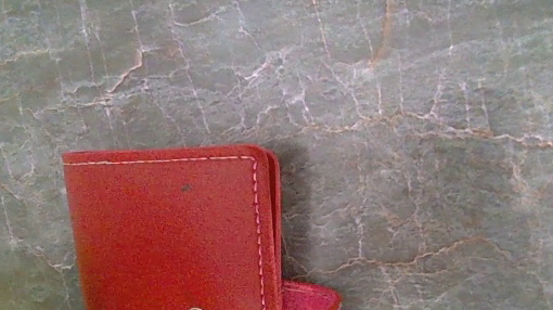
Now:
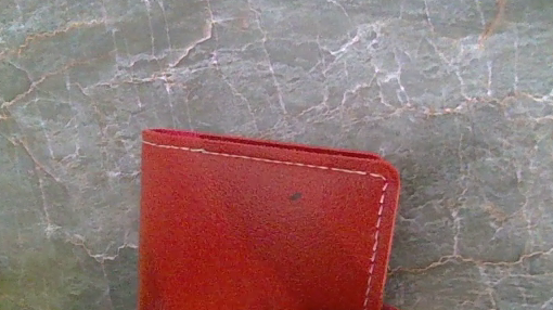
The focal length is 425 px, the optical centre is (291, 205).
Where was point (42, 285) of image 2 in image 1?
[10, 294]
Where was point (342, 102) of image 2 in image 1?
[256, 122]
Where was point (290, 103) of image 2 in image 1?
[212, 124]
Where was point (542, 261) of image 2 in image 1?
[433, 261]
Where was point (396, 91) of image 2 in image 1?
[301, 111]
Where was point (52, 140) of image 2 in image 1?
[10, 160]
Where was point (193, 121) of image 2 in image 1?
[131, 142]
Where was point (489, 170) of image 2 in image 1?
[384, 181]
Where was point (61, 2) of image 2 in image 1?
[9, 34]
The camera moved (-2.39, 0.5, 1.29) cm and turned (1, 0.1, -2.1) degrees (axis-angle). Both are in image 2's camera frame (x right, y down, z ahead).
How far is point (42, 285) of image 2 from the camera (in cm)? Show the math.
Same point in image 1: (10, 294)
Lens distortion: small
Corrected for the turn = (10, 294) rotated by (-1, -0.1, 2.1) degrees = (5, 291)
Shift in x = 5 − 42 = -37 px
Pixels from centre = 5 − 291 = -286 px
Depth = (focal length × move right − pixels from centre × move ahead) ÷ shift = (425 × (-2.39) − (-286) × 1.29) ÷ (-37) = (-1015.75 − (-368.94)) ÷ (-37) = -646.81 ÷ (-37) = 17.5 cm
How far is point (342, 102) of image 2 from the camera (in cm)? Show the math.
Same point in image 1: (256, 122)
Lens distortion: small
Corrected for the turn = (256, 122) rotated by (-1, -0.1, 2.1) degrees = (258, 128)
Shift in x = 258 − 342 = -84 px
Pixels from centre = 258 − 291 = -33 px
Depth = (focal length × move right − pixels from centre × move ahead) ÷ shift = (425 × (-2.39) − (-33) × 1.29) ÷ (-84) = (-1015.75 − (-42.57)) ÷ (-84) = -973.18 ÷ (-84) = 11.6 cm
